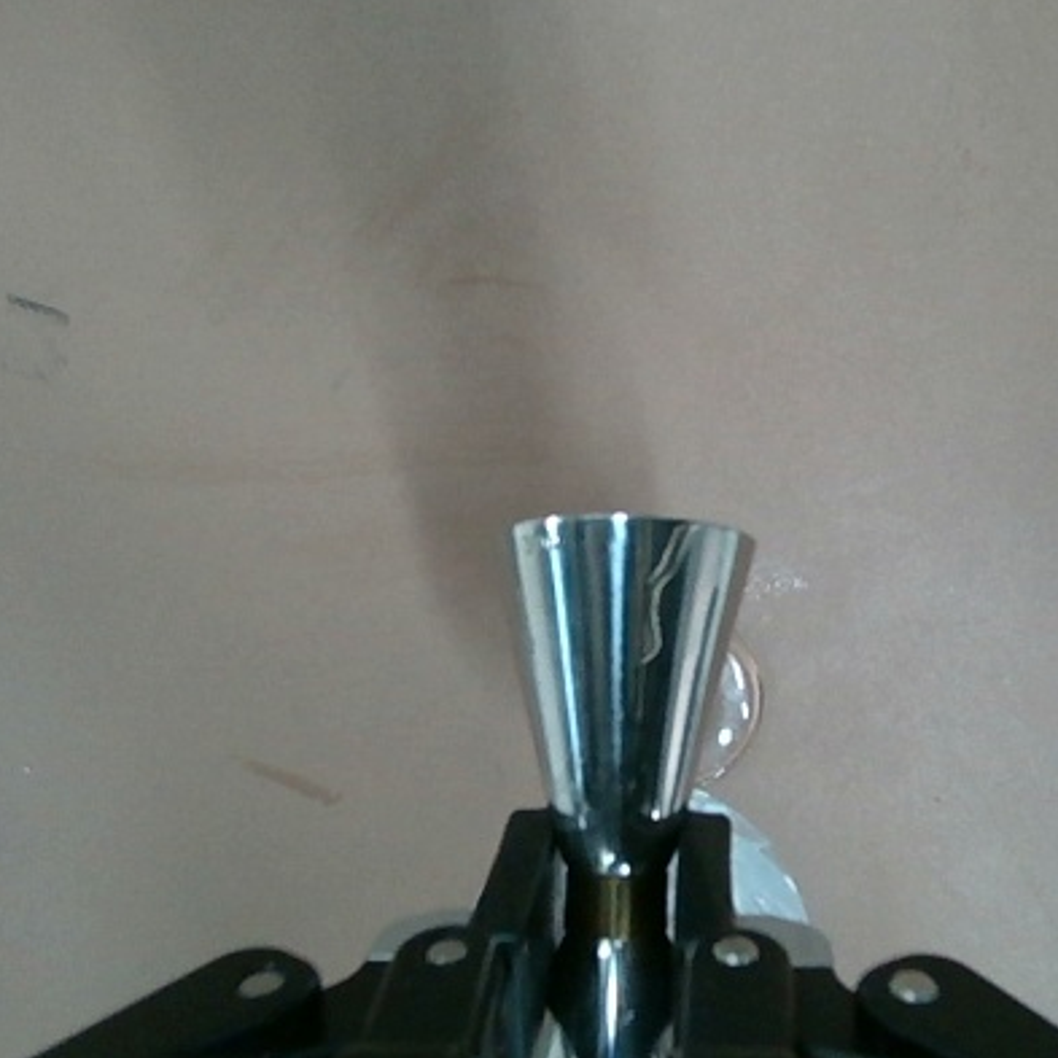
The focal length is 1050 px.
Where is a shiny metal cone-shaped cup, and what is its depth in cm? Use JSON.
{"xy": [628, 601], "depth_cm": 14.3}
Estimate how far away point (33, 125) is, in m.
0.317
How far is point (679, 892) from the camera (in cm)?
13.6
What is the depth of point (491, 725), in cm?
36.5
